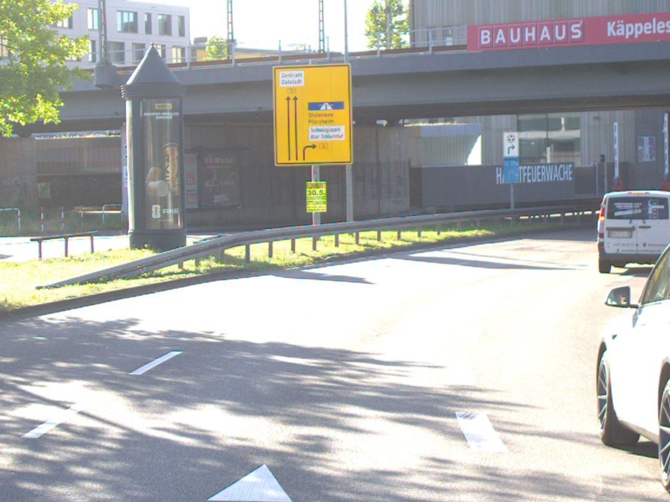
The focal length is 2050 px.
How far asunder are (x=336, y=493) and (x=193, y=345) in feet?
42.5

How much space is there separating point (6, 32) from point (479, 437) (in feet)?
60.1

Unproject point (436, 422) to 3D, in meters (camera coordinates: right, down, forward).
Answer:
(0.85, 1.42, 17.20)

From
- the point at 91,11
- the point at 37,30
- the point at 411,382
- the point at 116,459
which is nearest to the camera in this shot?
the point at 116,459

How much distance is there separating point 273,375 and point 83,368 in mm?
1987

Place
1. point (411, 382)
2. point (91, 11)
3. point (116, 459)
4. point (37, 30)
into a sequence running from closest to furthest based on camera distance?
point (116, 459), point (411, 382), point (37, 30), point (91, 11)

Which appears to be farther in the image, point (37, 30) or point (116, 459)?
point (37, 30)

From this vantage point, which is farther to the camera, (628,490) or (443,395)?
(443,395)

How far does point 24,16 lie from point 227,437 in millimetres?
18413

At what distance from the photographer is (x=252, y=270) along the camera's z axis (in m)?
44.4

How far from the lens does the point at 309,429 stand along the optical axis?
642 inches

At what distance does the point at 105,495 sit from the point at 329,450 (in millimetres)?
2997

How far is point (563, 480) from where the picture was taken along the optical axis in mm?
13287

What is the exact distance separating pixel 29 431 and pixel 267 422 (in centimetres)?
218

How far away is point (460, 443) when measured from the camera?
1553 cm

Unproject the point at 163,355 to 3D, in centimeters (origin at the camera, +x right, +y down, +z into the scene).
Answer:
(-196, 119, 2345)

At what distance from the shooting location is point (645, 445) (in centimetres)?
1424

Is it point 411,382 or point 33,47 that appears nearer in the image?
point 411,382

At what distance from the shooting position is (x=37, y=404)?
703 inches

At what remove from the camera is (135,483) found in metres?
12.8

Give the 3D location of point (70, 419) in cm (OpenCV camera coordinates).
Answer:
(-214, 136, 1659)

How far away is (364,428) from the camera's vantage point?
16469 millimetres

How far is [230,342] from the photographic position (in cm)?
2582
